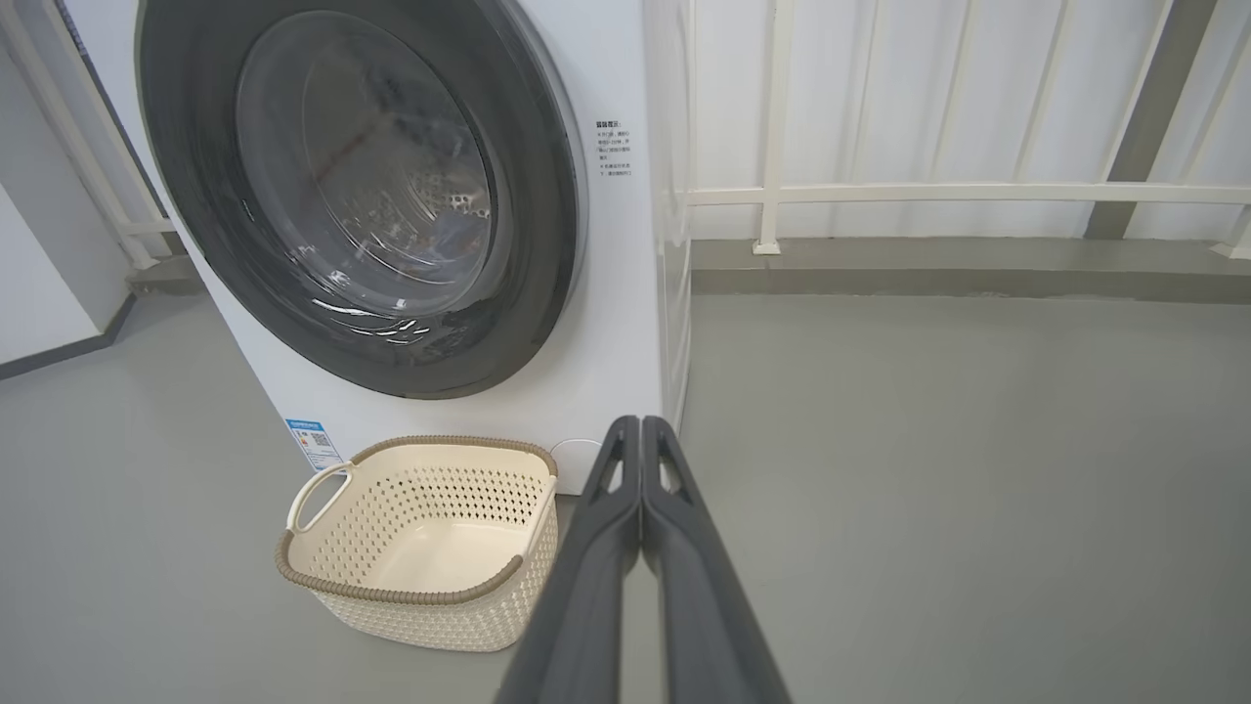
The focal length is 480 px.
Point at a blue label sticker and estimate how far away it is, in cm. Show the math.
Position in the image: (310, 433)
Edge pixels: (301, 421), (329, 466)
Apparent size = sqrt((329 - 301)^2 + (466 - 421)^2) = 53 px
Actual size: about 8.2 cm
Distance = focal length * actual size / apparent size = 480 * 8.2 / 53 = 74.3 cm
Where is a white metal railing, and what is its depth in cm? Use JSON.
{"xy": [775, 194], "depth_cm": 111.9}
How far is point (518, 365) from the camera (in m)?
0.508
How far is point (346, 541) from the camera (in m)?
0.575
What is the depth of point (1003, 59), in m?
1.018
